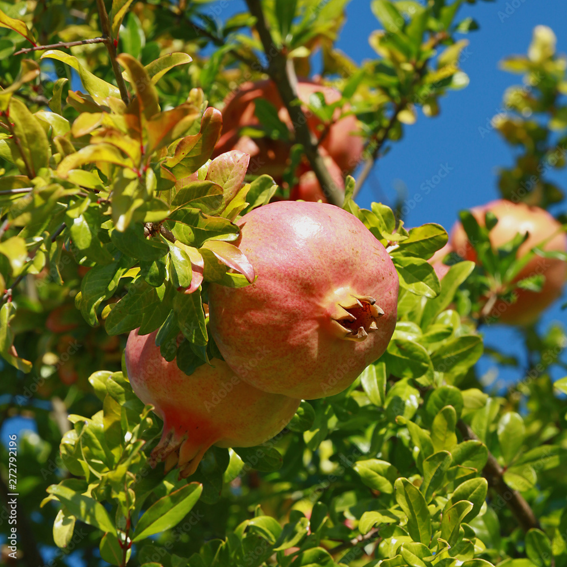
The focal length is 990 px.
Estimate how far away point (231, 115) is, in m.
0.772
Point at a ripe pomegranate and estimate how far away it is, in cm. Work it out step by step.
Location: (305, 300)
Endpoints: (276, 392), (334, 206)
Size in the image = √((334 − 276)² + (392 − 206)²) = 195 px
Physical size ≈ 8.8 cm
Distance from the camera = focal length × physical size / size in the image = 990 × 8.8 / 195 = 44.7 cm
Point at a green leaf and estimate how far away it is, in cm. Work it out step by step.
Location: (84, 75)
Endpoints: (49, 50), (119, 97)
Size in the image = √((119 − 49)² + (97 − 50)²) = 84 px
Physical size ≈ 4.0 cm
Distance from the camera = focal length × physical size / size in the image = 990 × 4.0 / 84 = 47.1 cm
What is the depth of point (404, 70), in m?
0.790
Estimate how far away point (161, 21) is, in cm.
78.9
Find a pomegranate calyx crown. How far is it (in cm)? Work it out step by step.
Location: (357, 317)
Endpoints: (338, 332), (375, 303)
Size in the image = √((375 − 338)² + (332 − 303)²) = 47 px
Physical size ≈ 2.1 cm
Distance from the camera = focal length × physical size / size in the image = 990 × 2.1 / 47 = 44.2 cm
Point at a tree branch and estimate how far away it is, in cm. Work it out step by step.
Location: (501, 485)
Endpoints: (458, 420), (533, 527)
Size in the image = √((533 − 458)² + (527 − 420)²) = 131 px
Physical size ≈ 8.1 cm
Distance from the camera = focal length × physical size / size in the image = 990 × 8.1 / 131 = 61.2 cm
